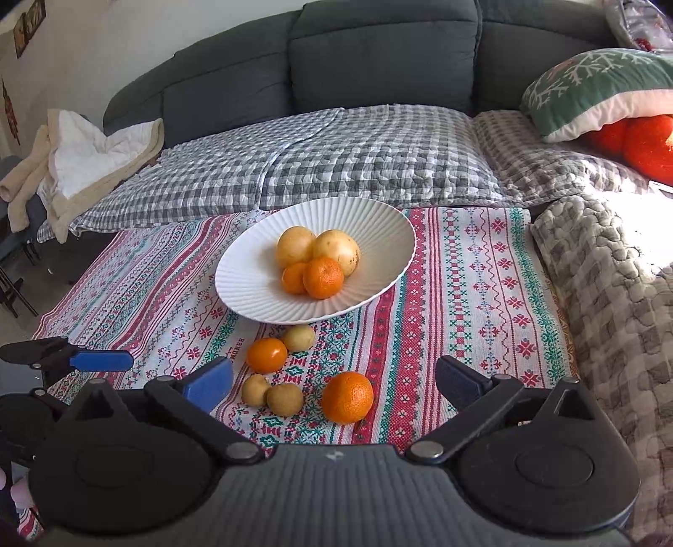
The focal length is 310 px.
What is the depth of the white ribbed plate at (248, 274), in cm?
31.2
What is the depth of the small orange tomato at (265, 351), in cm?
25.8
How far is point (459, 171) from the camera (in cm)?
37.7
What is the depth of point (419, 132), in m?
0.530
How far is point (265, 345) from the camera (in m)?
0.253
